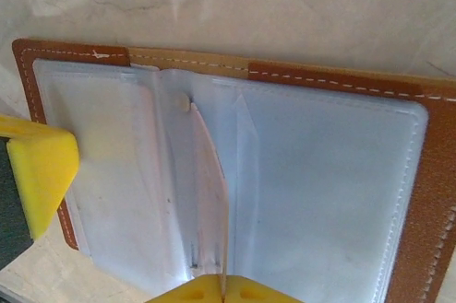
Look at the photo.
Query: Say the move that gets the fingers lined up with the thin leaf seen at <214, 203>. I need it in metres.
Result: About 0.003 meters to the left and 0.007 meters up.
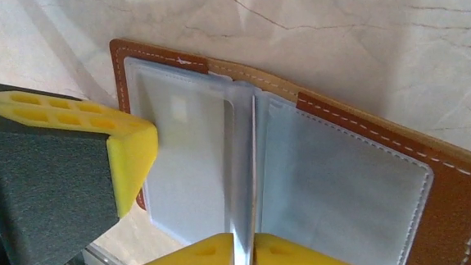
Query: Say the move that gets the fingers lined up with the holder seen at <463, 209>. I need it in metres.
Result: About 0.060 meters to the right and 0.014 meters up.
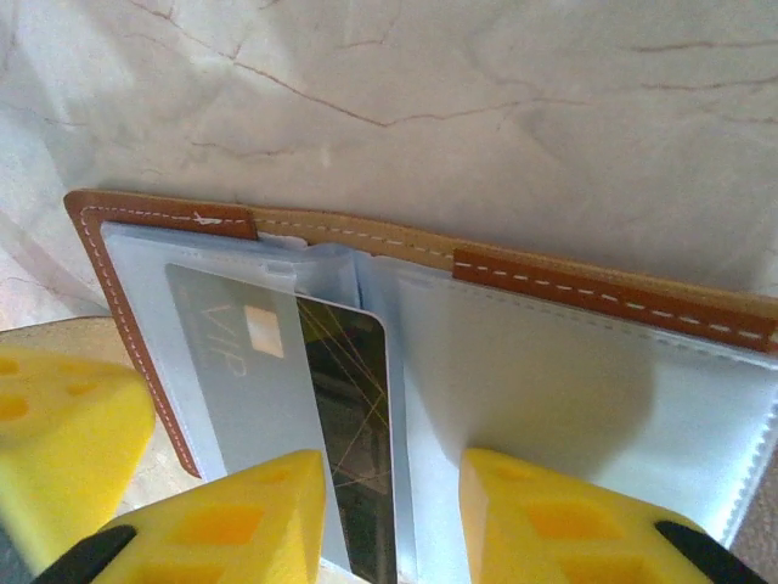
Query: Say the move that gets the fingers lined up with the credit cards seen at <249, 353>. I need it in metres.
Result: About 0.031 meters to the left and 0.015 meters up.
